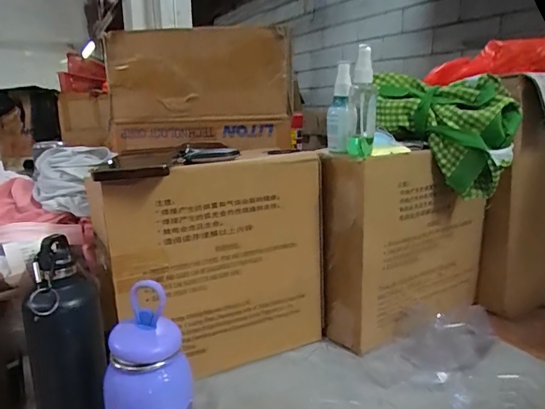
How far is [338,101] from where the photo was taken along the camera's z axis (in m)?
0.618

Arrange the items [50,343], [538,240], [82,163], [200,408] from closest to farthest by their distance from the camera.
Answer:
[50,343] → [200,408] → [82,163] → [538,240]

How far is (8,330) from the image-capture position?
23.75 inches

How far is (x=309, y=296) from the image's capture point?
622 millimetres

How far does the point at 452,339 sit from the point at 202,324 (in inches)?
13.35

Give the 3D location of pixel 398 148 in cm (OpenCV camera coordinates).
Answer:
(17.2, -7.7, 60.8)

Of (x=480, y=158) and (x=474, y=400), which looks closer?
(x=474, y=400)

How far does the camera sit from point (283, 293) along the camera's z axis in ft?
1.999

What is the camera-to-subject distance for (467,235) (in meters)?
0.707

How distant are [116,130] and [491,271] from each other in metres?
0.693

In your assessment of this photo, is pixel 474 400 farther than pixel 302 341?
No

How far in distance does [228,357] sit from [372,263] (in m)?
0.228

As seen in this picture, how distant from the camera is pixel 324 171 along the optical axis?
1.979 feet

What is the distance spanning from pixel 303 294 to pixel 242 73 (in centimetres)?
41.7

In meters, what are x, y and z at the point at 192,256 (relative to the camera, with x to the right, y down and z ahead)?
(-0.098, 0.064, 0.543)

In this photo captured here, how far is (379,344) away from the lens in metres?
0.632

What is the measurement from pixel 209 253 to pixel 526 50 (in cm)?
58.0

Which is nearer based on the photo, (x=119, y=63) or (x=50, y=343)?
(x=50, y=343)

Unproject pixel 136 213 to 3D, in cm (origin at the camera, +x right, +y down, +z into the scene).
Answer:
(-15.4, 1.1, 50.2)

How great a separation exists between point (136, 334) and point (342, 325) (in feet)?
1.112

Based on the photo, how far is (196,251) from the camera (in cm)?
54.4

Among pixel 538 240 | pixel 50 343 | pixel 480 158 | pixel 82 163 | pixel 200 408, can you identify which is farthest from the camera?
pixel 538 240

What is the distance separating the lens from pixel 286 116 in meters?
0.782
